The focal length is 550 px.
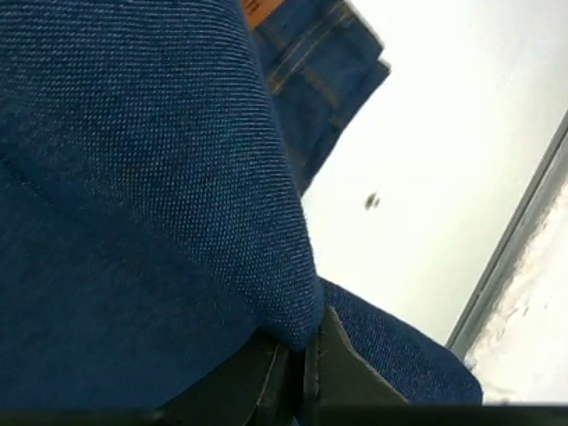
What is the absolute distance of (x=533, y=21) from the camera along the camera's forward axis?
1.114 ft

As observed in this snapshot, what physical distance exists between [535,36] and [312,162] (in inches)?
6.72

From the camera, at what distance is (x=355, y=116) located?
31.3 cm

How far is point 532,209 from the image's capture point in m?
0.384

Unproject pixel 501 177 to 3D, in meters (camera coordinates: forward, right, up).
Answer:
(0.366, 0.149, 0.025)

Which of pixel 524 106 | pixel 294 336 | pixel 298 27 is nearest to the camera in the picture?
pixel 294 336

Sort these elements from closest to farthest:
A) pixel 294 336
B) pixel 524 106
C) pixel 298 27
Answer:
pixel 294 336 → pixel 298 27 → pixel 524 106

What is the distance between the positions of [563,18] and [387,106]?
138 millimetres

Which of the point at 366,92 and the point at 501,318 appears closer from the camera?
the point at 366,92

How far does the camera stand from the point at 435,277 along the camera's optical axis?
14.47 inches

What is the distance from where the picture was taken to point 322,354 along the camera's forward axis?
0.337ft

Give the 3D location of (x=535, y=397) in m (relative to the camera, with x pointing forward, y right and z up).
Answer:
(0.430, 0.210, -0.153)

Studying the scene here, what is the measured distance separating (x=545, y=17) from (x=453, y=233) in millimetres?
148

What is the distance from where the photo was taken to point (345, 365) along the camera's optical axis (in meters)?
0.097

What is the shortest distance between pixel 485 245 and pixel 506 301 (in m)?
0.052

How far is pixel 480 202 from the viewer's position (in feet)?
1.197

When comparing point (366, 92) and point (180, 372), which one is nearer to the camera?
point (180, 372)

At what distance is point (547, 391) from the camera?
43.5cm

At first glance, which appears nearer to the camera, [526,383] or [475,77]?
[475,77]

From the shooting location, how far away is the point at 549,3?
1.116ft

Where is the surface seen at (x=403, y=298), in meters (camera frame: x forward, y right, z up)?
(0.362, 0.081, -0.057)

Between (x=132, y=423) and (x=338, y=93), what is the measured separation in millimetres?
276

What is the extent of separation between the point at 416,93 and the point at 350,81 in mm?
48
